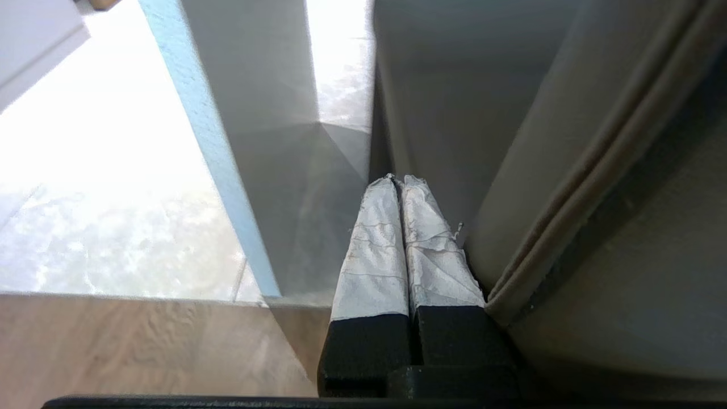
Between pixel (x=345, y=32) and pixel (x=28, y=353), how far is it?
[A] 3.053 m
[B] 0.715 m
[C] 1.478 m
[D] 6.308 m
C

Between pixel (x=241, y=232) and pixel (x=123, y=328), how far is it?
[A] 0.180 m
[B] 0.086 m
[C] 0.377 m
C

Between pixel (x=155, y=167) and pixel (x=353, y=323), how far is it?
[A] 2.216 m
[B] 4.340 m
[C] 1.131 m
C

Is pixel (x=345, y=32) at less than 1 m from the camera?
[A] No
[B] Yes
A

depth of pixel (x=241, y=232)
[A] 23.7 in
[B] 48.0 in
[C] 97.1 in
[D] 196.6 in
A

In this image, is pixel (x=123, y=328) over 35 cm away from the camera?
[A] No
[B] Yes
B

